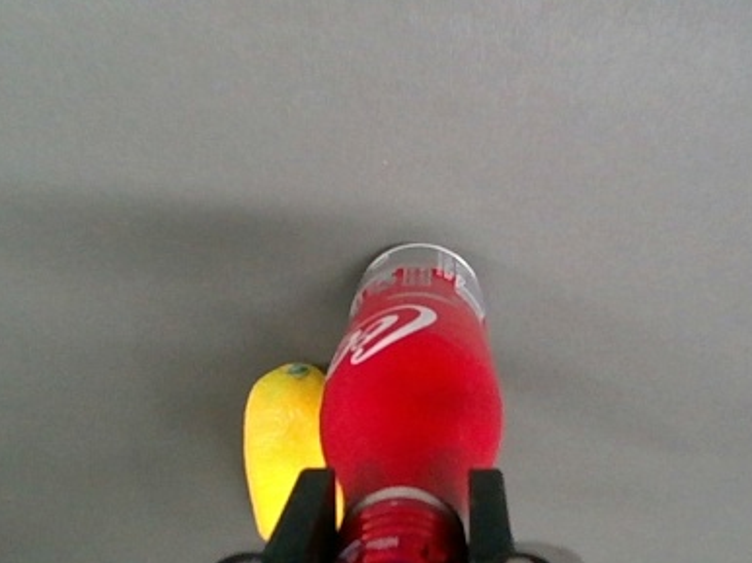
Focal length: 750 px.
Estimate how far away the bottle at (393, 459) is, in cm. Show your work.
Real span ≈ 3.8 cm
Edge pixels: (326, 459), (493, 459)
Apparent span = 493 − 326 = 167 px
Depth = focal length × real span ÷ apparent span = 750 × 3.8 ÷ 167 = 17.1 cm
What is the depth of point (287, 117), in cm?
30.0
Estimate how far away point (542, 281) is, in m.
0.318
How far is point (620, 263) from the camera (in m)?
0.318
